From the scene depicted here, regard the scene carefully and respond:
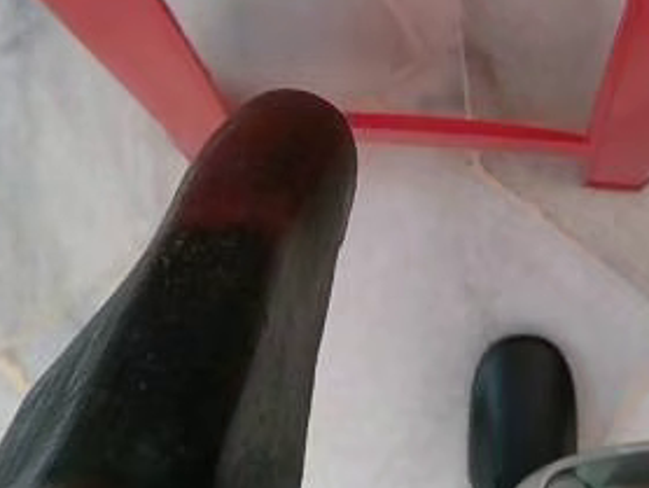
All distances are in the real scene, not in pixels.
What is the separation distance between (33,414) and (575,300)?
0.606 m

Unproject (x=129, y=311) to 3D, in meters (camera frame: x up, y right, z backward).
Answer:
(-0.004, -0.013, -0.067)

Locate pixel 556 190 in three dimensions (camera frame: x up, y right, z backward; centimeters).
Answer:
(3.7, 16.0, -64.3)

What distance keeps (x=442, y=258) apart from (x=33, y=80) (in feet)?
1.030

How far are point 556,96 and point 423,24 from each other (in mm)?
107

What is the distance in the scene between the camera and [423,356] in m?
0.653

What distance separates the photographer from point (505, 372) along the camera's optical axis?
2.052 feet

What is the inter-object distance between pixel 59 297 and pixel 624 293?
1.268ft

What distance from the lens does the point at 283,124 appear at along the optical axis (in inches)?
3.75

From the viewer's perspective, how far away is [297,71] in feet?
2.198

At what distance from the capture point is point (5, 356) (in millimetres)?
695

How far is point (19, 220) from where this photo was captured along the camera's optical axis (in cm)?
69.6

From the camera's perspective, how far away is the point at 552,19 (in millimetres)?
645

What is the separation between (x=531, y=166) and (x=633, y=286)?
0.354 ft

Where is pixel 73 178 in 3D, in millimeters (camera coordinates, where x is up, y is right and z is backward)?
(48, -172, -691)

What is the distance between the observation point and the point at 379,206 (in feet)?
2.166

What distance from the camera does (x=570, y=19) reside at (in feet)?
2.111

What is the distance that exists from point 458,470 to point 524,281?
0.435 feet
